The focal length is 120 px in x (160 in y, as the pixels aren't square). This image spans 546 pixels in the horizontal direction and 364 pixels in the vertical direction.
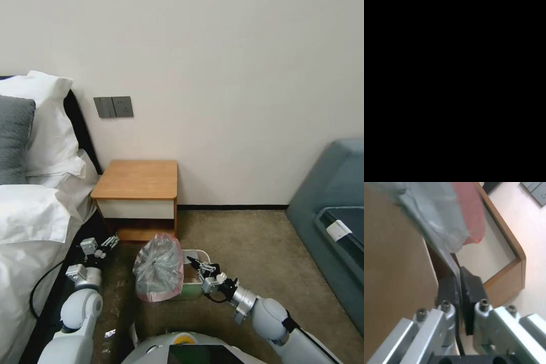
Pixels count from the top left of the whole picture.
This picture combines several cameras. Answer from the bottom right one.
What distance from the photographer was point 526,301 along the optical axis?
1.928ft

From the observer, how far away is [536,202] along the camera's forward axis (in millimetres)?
643

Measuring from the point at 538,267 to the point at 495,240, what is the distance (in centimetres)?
34.8

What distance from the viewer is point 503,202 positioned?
0.72 meters

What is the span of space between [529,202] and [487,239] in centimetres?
44.5

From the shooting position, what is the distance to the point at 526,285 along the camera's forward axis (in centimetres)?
60.0

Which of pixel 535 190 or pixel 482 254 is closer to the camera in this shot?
pixel 482 254

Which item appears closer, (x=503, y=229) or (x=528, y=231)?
(x=503, y=229)

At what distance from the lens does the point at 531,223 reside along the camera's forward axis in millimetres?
634

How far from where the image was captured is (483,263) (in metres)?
0.37

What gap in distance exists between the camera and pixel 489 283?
356 mm

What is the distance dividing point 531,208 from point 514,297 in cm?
35.4

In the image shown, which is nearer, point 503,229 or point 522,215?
point 503,229

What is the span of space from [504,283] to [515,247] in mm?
106

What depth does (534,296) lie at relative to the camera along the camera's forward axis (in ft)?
1.90

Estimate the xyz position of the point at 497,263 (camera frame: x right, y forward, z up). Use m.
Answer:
(0.121, 0.356, 0.021)

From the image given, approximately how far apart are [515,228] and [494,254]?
39.0cm

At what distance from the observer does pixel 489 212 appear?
1.291 feet

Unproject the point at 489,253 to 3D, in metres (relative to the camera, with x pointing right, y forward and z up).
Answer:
(0.103, 0.371, 0.044)

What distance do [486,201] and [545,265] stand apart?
38.9cm

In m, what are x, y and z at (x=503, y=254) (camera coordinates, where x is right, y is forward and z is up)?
(0.134, 0.354, 0.038)
